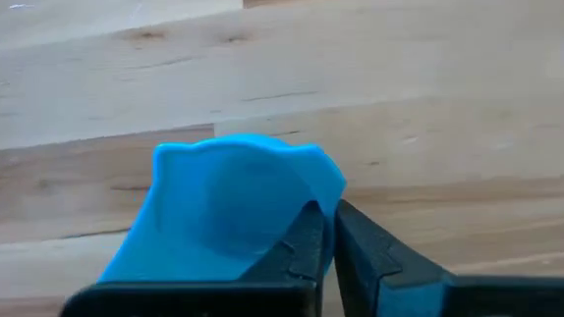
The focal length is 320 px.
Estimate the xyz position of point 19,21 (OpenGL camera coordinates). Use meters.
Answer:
(-0.118, 0.062, -0.148)

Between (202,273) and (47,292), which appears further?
(47,292)

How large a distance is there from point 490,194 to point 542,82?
4.6 cm

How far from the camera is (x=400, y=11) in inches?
4.69

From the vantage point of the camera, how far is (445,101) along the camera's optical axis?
11.9 cm

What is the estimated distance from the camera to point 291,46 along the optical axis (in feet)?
0.42

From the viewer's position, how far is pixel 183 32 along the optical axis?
135 millimetres

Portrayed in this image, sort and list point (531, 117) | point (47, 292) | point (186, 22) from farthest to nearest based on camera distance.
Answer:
1. point (47, 292)
2. point (186, 22)
3. point (531, 117)

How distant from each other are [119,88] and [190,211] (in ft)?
0.21

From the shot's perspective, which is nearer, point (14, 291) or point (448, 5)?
point (448, 5)

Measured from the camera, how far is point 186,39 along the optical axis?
0.443 feet

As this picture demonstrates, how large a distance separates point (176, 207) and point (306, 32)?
0.09m

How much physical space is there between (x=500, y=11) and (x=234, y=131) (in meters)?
0.11

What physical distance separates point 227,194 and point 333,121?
0.05 meters

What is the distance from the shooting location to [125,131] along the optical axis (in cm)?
14.3

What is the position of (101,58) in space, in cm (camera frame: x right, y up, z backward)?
(-7.9, 4.4, -14.3)

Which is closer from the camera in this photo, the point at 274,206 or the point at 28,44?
the point at 274,206

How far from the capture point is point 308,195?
0.389 feet

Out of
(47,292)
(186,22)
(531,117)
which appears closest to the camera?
(531,117)

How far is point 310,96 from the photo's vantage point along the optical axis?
128 millimetres

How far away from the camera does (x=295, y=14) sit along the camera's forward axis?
0.414 ft

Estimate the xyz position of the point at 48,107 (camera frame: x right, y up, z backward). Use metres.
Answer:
(-0.106, 0.023, -0.149)
